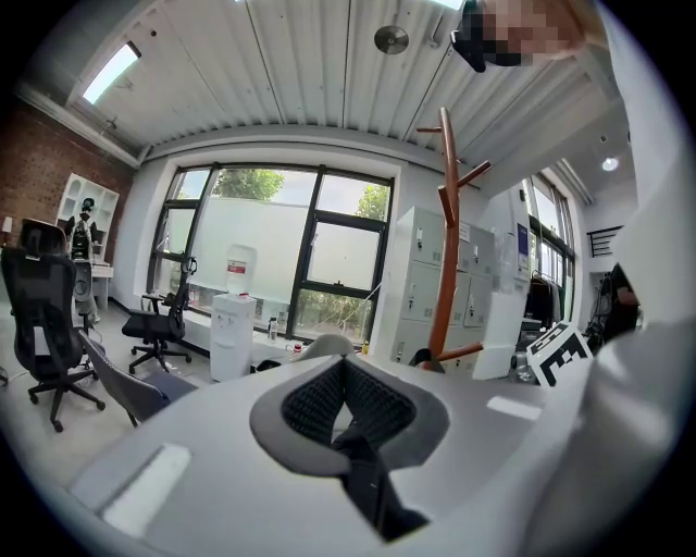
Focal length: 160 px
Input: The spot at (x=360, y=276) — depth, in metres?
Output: 1.907
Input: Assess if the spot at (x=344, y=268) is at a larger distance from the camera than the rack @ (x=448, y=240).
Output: yep
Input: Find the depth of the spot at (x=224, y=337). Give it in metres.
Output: 1.181
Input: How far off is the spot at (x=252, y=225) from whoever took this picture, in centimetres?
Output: 188.1
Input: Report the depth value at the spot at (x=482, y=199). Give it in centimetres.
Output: 175.4
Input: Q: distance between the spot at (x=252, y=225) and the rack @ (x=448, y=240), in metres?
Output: 2.164
